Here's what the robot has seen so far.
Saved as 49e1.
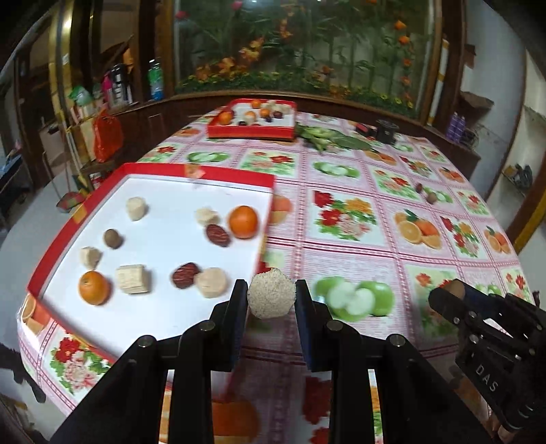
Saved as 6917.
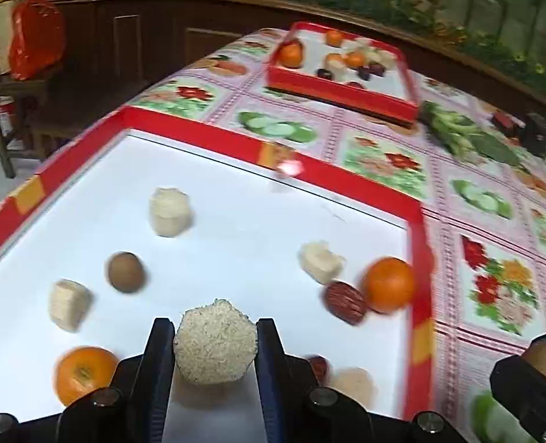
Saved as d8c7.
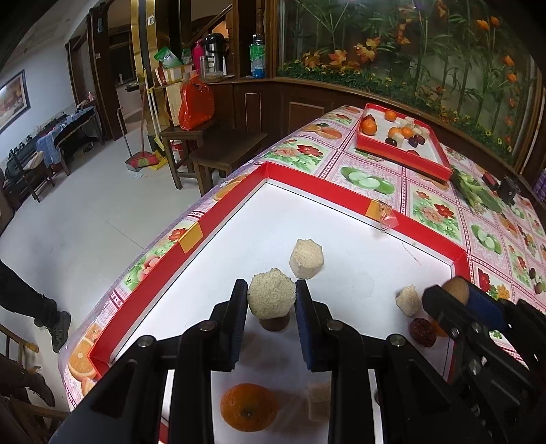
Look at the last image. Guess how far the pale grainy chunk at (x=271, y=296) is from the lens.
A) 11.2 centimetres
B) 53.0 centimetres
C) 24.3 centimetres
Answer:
A
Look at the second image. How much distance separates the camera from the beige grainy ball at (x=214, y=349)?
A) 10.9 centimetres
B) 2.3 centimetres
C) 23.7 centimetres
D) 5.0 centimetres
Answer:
A
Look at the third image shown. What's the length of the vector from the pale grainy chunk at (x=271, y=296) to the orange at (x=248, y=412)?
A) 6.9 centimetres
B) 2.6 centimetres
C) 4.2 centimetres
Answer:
A
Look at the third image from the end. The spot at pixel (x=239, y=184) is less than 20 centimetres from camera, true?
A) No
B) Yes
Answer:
A
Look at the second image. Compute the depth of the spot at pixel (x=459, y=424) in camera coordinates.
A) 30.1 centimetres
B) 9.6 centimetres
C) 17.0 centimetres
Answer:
C
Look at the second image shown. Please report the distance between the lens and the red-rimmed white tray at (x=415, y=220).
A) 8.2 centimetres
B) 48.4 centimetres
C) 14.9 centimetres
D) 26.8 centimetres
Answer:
D
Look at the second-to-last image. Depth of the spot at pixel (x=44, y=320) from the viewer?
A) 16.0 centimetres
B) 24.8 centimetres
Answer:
A
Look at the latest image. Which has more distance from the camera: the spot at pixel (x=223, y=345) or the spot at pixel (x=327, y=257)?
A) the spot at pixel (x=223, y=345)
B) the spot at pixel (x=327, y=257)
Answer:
B
